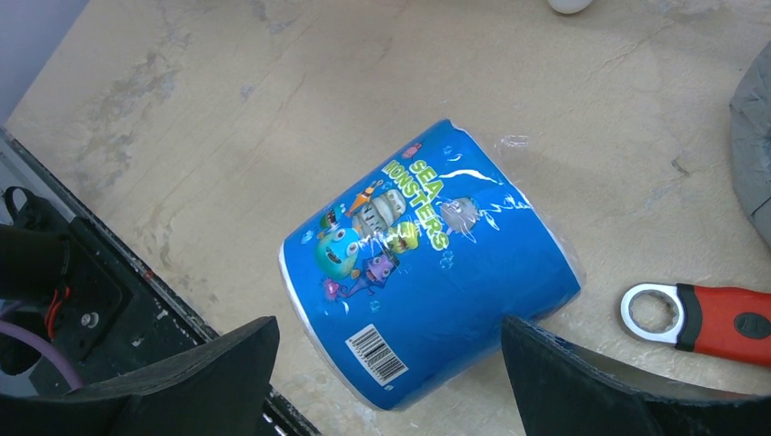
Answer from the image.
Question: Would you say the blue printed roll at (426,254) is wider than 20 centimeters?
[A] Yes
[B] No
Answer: [B]

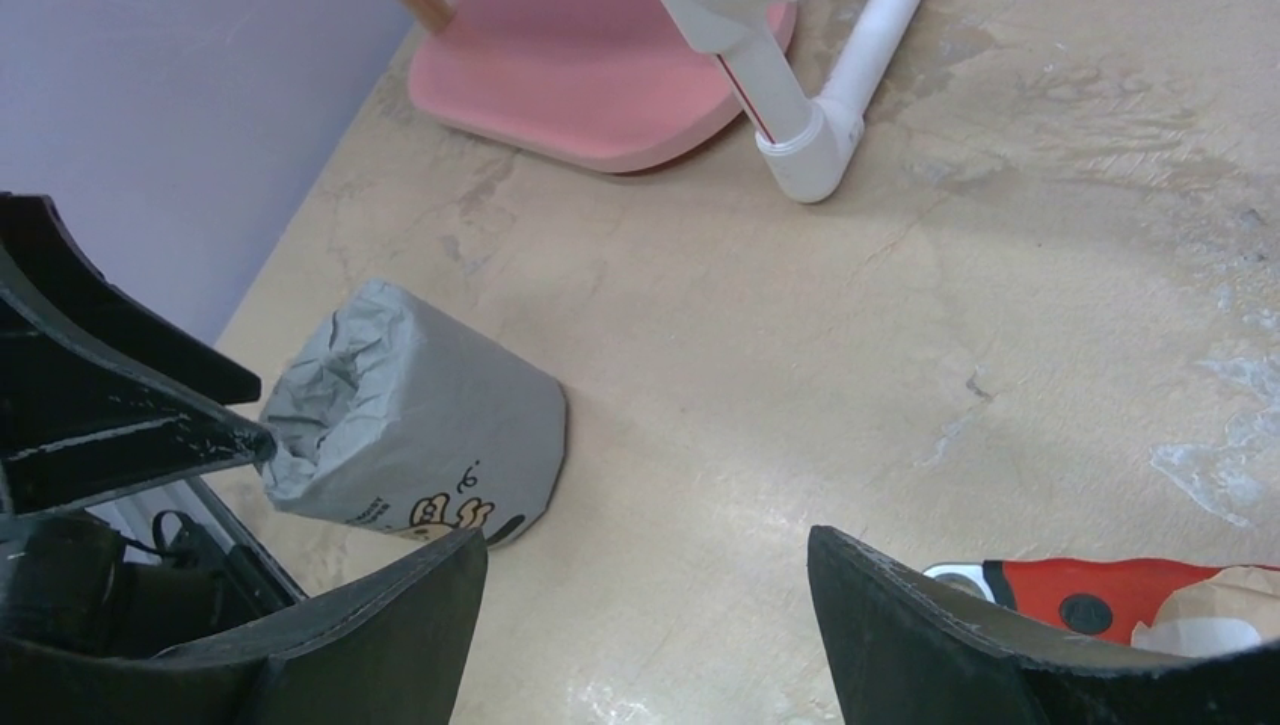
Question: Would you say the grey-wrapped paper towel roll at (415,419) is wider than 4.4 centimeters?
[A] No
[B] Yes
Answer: [B]

